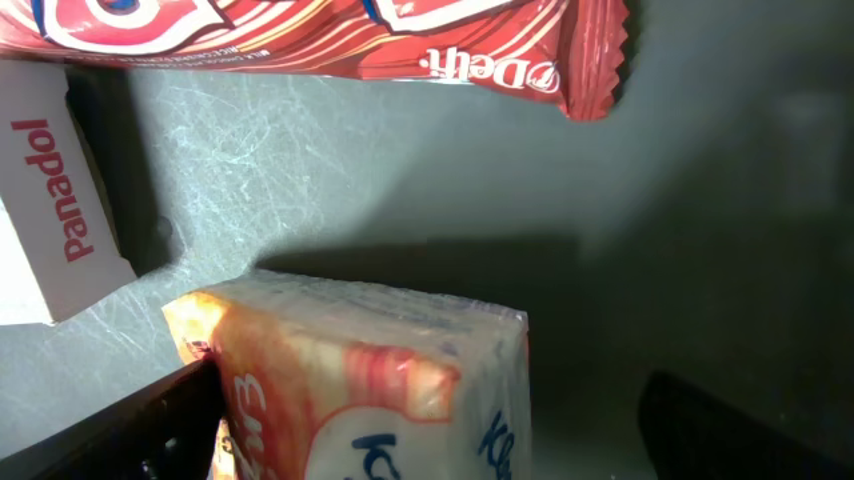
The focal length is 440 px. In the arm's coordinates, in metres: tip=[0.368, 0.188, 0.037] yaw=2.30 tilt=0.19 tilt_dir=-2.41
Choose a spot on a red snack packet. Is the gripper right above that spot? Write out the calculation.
Red snack packet: at (531, 48)
Going straight down, the gripper lands at: (426, 357)
Error right in the picture ≈ 0.018 m
Error up in the picture ≈ 0.070 m
Picture right, in the arm's axes = (cos(yaw), sin(yaw)) = (cos(2.30), sin(2.30)) = (-0.666, 0.746)
Picture up, in the arm's axes = (-sin(yaw), cos(yaw)) = (-0.746, -0.666)
Move = error right × picture right + error up × picture up = 0.018 × (-0.666, 0.746) + 0.070 × (-0.746, -0.666) = (-0.064, -0.033) m
Goal = tip + move = (0.368, 0.188) + (-0.064, -0.033) = (0.304, 0.155) m
Length of the move = √((-0.064)² + (-0.033)²) = 0.072 m
Lined up (within 0.02 m)? 0.072 ≥ 0.02, so no
